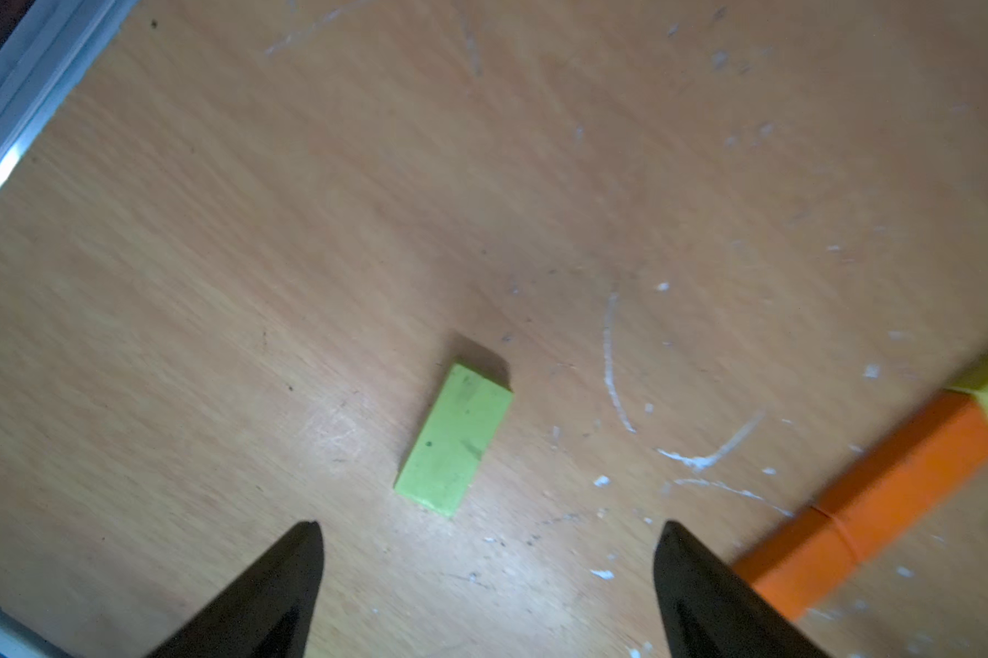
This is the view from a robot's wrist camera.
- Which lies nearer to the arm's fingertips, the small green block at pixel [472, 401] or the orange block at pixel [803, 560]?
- The small green block is nearest.
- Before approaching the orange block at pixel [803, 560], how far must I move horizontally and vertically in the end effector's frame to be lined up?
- You'd move 162 mm right and 91 mm down.
